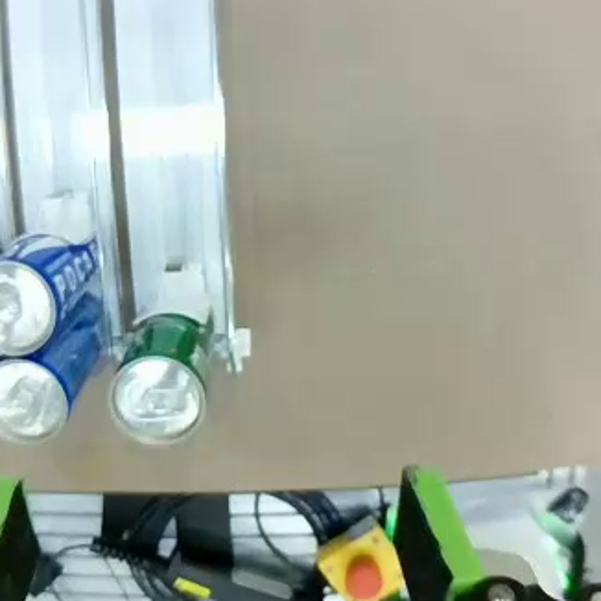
<question>How wide is the green can at pixel (161,380) where the fingers would close on it?
(A) 27 mm
(B) 46 mm</question>
<answer>(B) 46 mm</answer>
<question>Along the viewing direction, how far away is the green can at pixel (161,380)?
(A) 140 mm
(B) 348 mm
(C) 89 mm
(D) 220 mm</question>
<answer>(B) 348 mm</answer>
